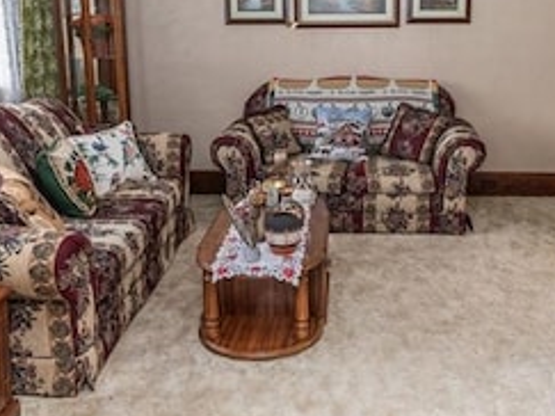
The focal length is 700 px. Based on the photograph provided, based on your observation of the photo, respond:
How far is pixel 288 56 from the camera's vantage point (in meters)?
5.17

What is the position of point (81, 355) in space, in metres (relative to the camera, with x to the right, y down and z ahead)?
(-0.71, 0.53, 2.70)

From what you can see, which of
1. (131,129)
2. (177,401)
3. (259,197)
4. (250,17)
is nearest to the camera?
(177,401)

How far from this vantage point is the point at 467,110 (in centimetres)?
515

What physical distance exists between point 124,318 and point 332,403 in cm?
105

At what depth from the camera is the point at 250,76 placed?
5.25 metres

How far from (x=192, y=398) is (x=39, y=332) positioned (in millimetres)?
603

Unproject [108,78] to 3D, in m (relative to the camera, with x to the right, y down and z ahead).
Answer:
(-1.18, -0.92, 5.00)

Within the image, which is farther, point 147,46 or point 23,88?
point 147,46

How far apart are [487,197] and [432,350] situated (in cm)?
252

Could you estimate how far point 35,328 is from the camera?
104 inches

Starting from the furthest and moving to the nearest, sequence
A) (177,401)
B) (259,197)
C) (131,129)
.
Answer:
(131,129) → (259,197) → (177,401)

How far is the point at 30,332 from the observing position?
2.66 meters

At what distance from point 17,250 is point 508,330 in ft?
6.73

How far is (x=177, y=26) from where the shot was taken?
17.0 feet

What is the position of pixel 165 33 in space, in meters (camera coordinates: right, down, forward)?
(-0.83, -1.31, 5.22)

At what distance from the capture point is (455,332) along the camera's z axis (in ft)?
10.2

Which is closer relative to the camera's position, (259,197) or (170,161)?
(259,197)

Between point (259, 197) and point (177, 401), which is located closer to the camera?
point (177, 401)

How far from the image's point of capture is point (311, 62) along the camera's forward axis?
518cm

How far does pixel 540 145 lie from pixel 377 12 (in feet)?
5.18

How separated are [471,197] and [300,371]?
284cm

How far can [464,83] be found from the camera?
509cm
